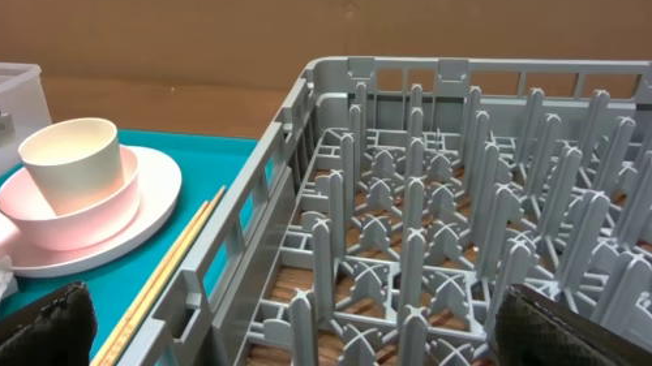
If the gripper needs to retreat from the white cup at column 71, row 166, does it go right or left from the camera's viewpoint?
right
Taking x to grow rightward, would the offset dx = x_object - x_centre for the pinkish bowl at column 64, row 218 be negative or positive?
negative
